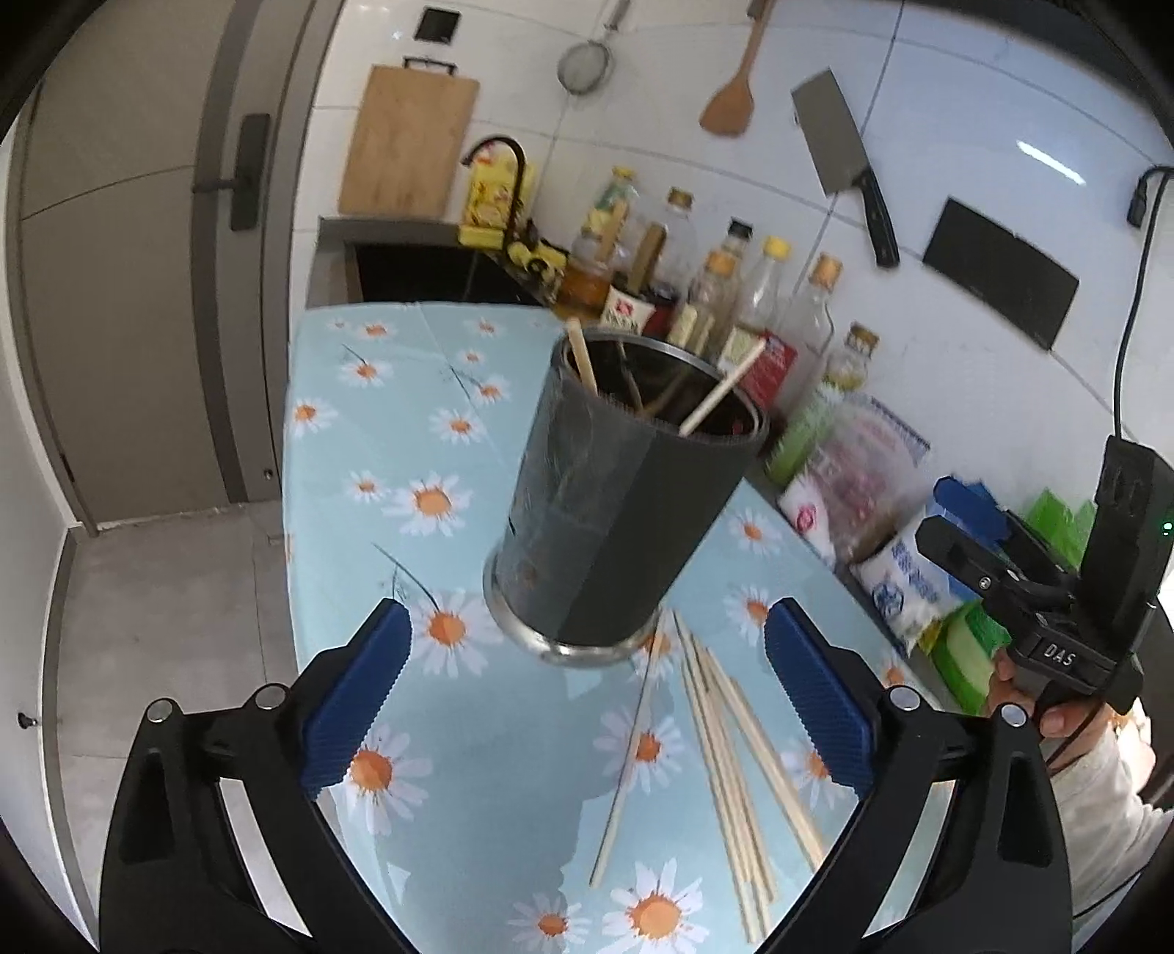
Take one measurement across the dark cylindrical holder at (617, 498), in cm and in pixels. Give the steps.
True size ≈ 19.3 cm
Edge pixels: (575, 663), (673, 346)
Size in the image = √((673 - 575)² + (663 - 346)²) = 332 px
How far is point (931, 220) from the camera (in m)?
0.319
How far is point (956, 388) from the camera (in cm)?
34.4
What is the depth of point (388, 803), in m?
0.159
